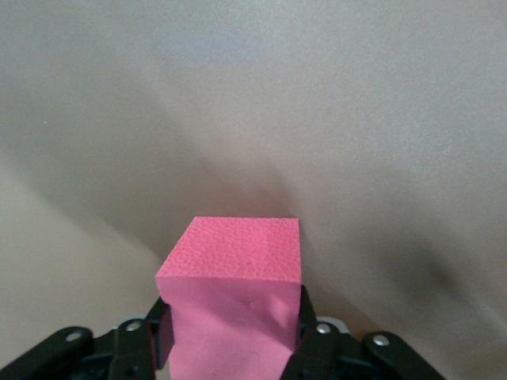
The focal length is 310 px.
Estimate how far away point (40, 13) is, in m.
0.153
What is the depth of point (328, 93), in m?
0.150
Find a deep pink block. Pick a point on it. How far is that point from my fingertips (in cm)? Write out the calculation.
Where the fingertips would meet: pixel (236, 309), depth ≈ 16.4 cm
Deep pink block: pixel (230, 277), depth ≈ 12.4 cm
Ahead = object depth - fingertip depth = 12.4 - 16.4 = -4.0 cm
Right of the fingertips ≈ 0.0 cm
Down from the fingertips ≈ -2.8 cm
Distance = √(ahead² + right² + down²) = √((-4.0)² + 0.0² + (-2.8)²) = 4.9 cm
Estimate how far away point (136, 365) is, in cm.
8.6
